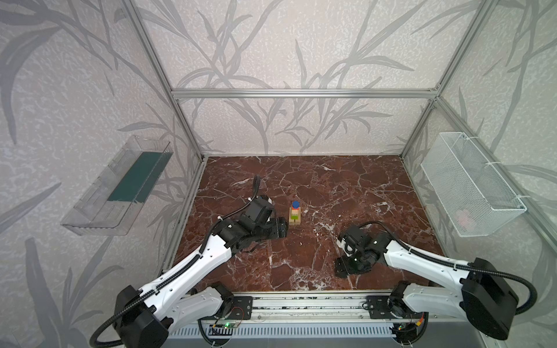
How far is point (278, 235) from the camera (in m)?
0.676
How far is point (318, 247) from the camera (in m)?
0.896
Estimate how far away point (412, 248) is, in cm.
53.8
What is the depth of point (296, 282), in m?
0.812
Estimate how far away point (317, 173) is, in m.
1.160
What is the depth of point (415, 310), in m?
0.620
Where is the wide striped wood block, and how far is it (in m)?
(295, 212), 0.922 m
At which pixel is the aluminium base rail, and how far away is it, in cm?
(325, 308), 76.5 cm
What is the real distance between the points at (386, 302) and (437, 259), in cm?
37.9
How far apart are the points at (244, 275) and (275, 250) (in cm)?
15.2
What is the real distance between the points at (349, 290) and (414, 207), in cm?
51.6
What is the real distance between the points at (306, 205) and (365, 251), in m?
0.419
